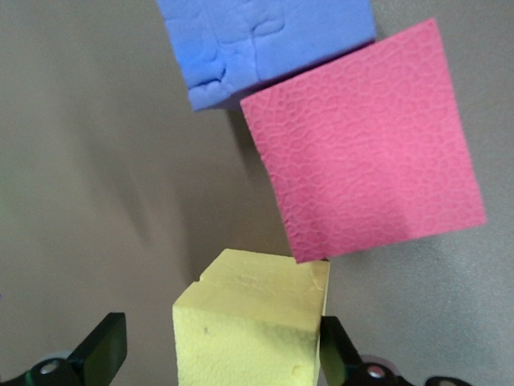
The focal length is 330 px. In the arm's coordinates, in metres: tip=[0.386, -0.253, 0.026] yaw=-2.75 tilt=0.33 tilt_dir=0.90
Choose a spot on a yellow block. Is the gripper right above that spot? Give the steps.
Yellow block: at (250, 337)
Spot straight below the gripper: (223, 332)
Error right in the image ≈ 0.023 m
Error up in the image ≈ 0.021 m
Image right, in the arm's axes = (cos(yaw), sin(yaw)) = (cos(-2.75), sin(-2.75)) = (-0.924, -0.382)
Image up, in the arm's axes = (-sin(yaw), cos(yaw)) = (0.382, -0.924)
Move = error right × image right + error up × image up = 0.023 × (-0.924, -0.382) + 0.021 × (0.382, -0.924) = (-0.013, -0.028) m
Goal = tip + move = (0.386, -0.253) + (-0.013, -0.028) = (0.373, -0.281) m
Length of the move = √((-0.013)² + (-0.028)²) = 0.031 m
Lined up (within 0.02 m)? 0.031 ≥ 0.02, so no
